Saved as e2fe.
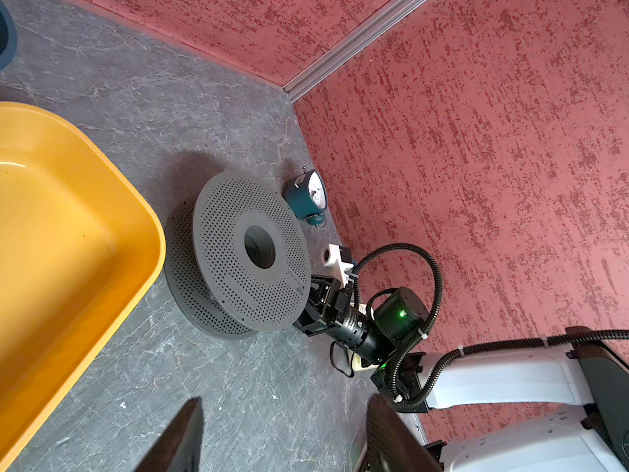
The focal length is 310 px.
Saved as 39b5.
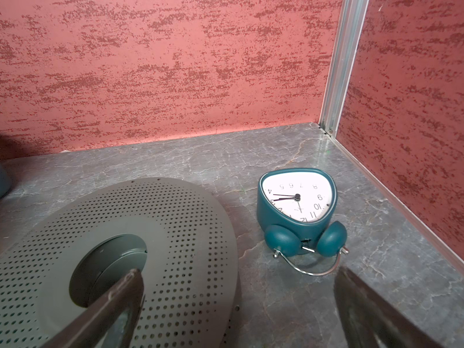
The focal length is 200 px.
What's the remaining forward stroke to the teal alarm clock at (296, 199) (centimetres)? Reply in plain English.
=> The gripper's remaining advance to be level with the teal alarm clock at (296, 199) is 11.4 centimetres.
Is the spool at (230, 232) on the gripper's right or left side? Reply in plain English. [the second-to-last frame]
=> To bring the tool in line with the spool at (230, 232), nudge it left.
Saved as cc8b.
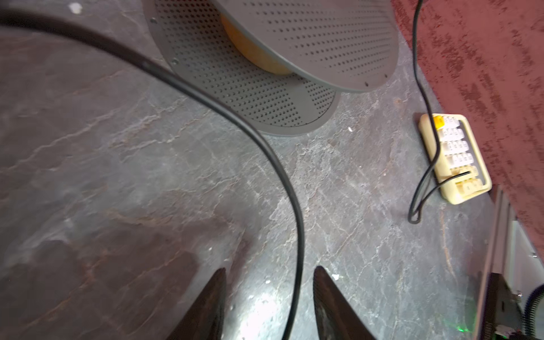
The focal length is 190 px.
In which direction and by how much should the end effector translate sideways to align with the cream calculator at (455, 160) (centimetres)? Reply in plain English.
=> The left-right offset of the cream calculator at (455, 160) with respect to the end effector is 25.9 centimetres right.
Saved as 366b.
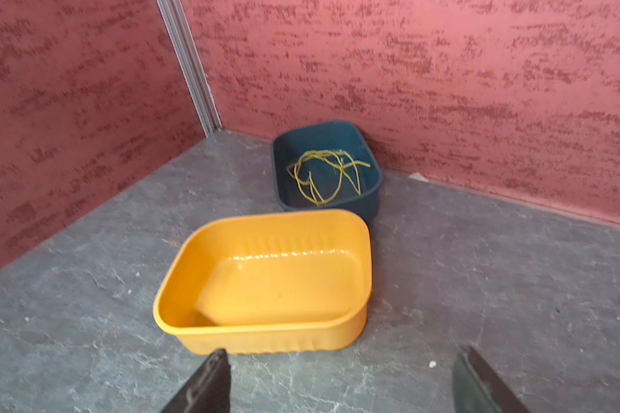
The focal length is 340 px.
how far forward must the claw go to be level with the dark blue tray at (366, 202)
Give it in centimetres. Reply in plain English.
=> Counting only the direction the gripper points, the dark blue tray at (366, 202) is ahead of the jaw tips by 35.6 centimetres.
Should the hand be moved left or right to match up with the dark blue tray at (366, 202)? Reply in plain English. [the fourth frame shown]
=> Horizontally, the dark blue tray at (366, 202) is offset from the gripper to the right.
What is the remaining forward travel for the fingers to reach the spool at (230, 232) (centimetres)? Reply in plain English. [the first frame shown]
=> Only counting the approach direction, the spool at (230, 232) is forward of the fingertip plane by 26.5 centimetres.
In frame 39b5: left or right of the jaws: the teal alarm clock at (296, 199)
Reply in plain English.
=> In the photo, the teal alarm clock at (296, 199) is found to the right of the gripper.
